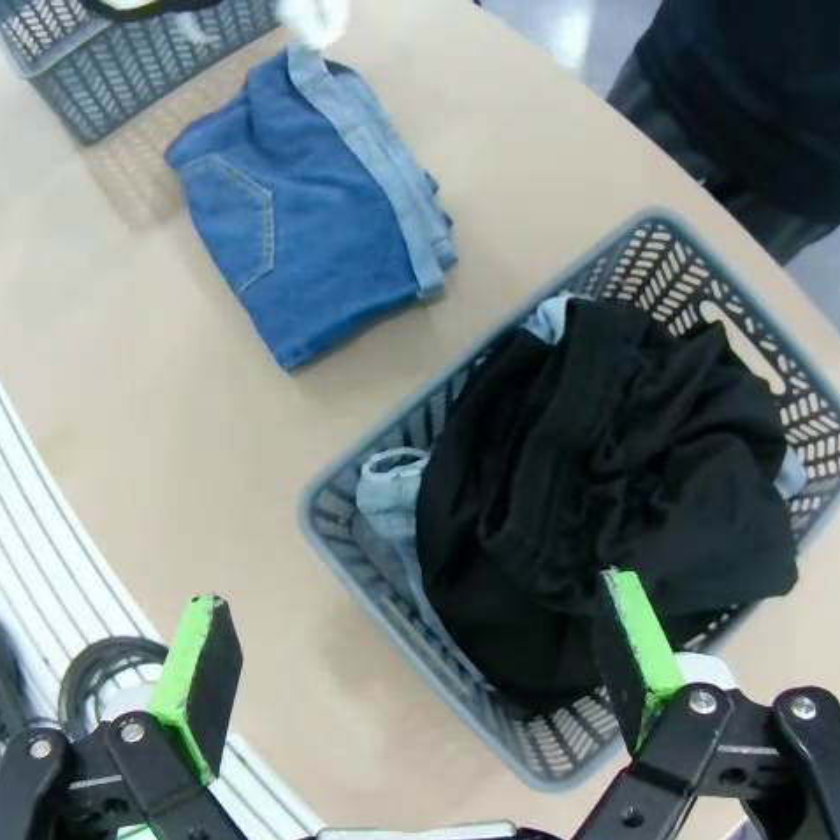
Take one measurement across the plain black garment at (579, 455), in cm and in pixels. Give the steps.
Real size ≈ 19.6 cm
Edge pixels: (516, 331), (669, 634)
Size in pixels = √((669 - 516)² + (634 - 331)²) = 339 px
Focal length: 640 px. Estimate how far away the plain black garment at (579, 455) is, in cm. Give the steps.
Distance from the camera = focal length · real size / size in pixels = 640 · 19.6 / 339 = 37.0 cm
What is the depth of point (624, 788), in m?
0.076
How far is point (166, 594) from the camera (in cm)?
44.0
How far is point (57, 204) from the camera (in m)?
0.506
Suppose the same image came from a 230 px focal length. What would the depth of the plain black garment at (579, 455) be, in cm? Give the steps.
Distance from the camera = focal length · real size / size in pixels = 230 · 19.6 / 339 = 13.3 cm
